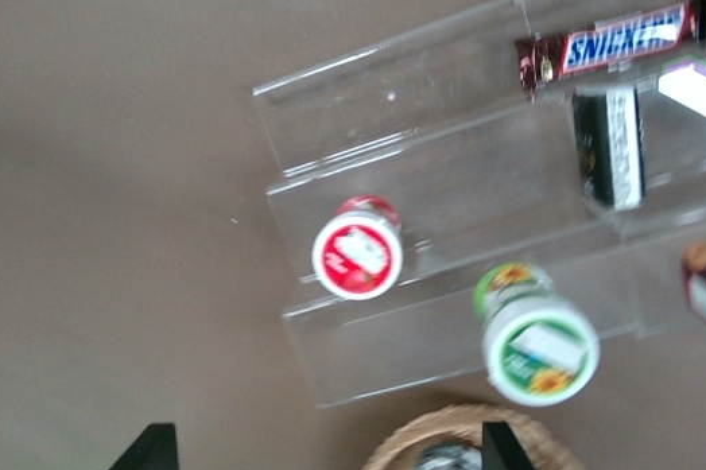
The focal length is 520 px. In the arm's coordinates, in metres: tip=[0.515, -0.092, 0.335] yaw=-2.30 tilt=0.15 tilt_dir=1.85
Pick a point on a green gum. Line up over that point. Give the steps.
Green gum: pixel (539, 344)
Going straight down, the gripper lands at: (372, 261)
Error right in the image ≈ 0.089 m
Error up in the image ≈ -0.026 m
Image right, in the arm's axes = (cos(yaw), sin(yaw)) = (cos(-2.30), sin(-2.30)) = (-0.666, -0.746)
Image up, in the arm's axes = (-sin(yaw), cos(yaw)) = (0.746, -0.666)
Move = error right × image right + error up × image up = 0.089 × (-0.666, -0.746) + (-0.026) × (0.746, -0.666) = (-0.079, -0.049) m
New position = tip + move = (0.515, -0.092) + (-0.079, -0.049) = (0.436, -0.141) m
Length of the move = √((-0.079)² + (-0.049)²) = 0.093 m
Already lined up (within 0.02 m)? 0.093 ≥ 0.02, so no
